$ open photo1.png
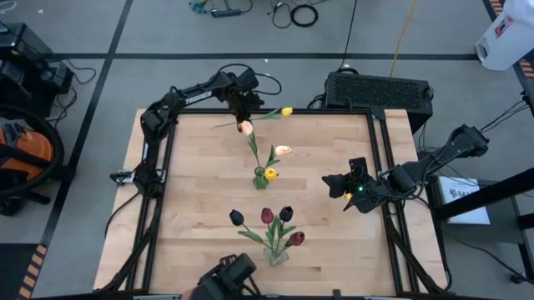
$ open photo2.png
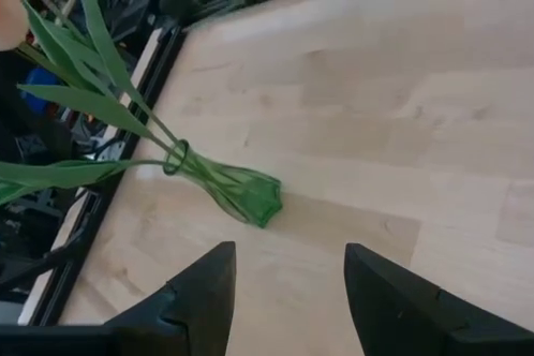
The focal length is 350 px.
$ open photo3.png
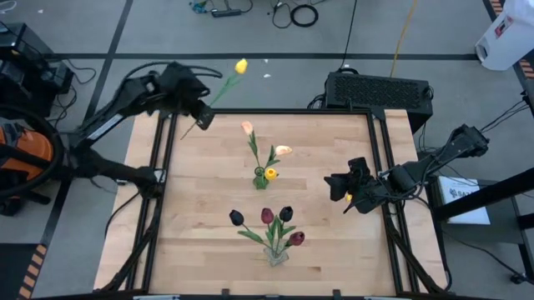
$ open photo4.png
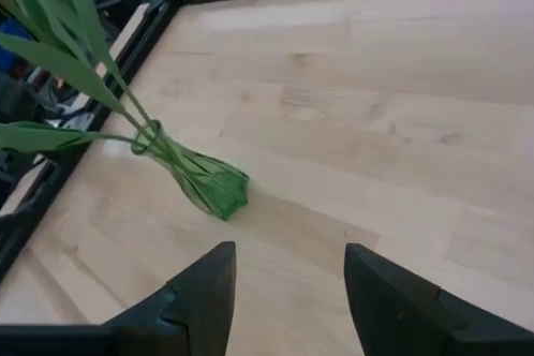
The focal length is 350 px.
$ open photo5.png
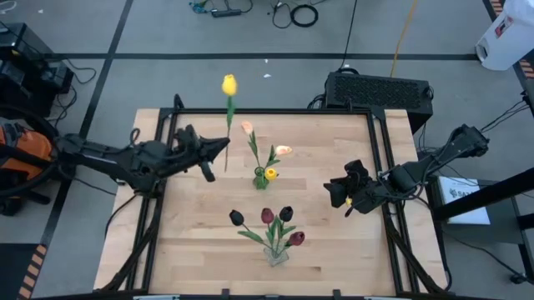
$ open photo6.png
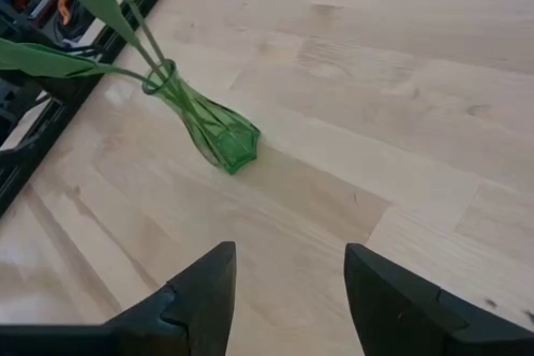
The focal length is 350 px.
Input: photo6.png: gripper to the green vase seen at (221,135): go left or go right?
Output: Left.
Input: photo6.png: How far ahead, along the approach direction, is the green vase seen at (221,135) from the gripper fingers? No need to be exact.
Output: 248 millimetres.
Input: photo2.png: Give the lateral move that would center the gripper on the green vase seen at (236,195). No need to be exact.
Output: 34 millimetres left.
